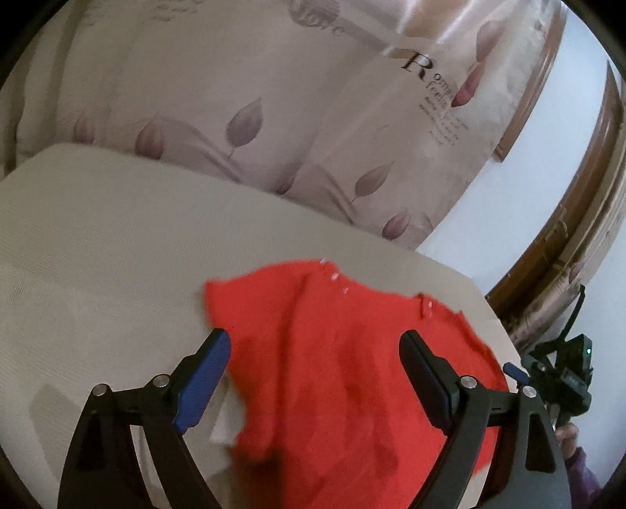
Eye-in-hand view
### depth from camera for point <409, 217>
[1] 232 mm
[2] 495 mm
[2] 495 mm

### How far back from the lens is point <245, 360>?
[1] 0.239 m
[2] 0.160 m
[2] 0.160 m

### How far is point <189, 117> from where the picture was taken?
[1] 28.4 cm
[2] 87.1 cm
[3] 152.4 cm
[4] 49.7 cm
[1] 28.4 cm

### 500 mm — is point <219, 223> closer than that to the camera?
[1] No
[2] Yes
[2] Yes

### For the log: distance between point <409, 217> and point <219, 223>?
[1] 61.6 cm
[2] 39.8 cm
[2] 39.8 cm

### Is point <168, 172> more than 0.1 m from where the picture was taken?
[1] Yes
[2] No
[1] Yes

